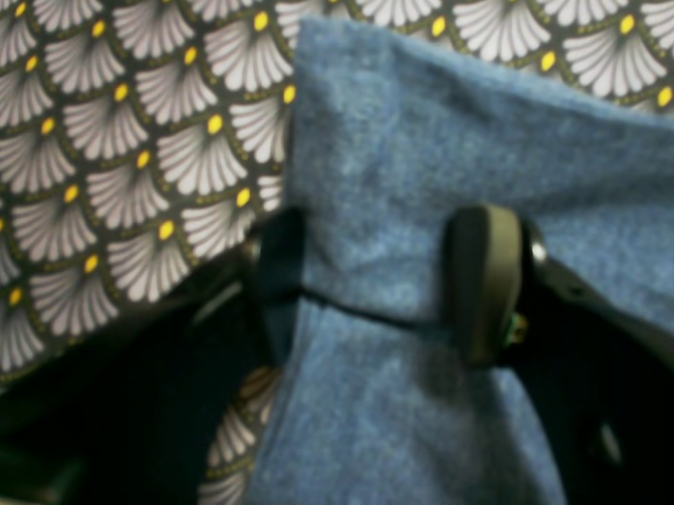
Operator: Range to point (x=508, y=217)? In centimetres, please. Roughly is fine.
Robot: The depth is 9 cm.
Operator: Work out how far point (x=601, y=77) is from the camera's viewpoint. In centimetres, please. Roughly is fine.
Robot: It's 12 cm away.
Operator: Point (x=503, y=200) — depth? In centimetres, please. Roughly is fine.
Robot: That's 11 cm.
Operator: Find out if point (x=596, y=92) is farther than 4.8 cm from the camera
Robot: Yes.
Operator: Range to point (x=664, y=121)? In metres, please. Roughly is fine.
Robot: About 0.11 m from the camera.
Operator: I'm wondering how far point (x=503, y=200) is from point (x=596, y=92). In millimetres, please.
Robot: About 54 mm, straight-line.
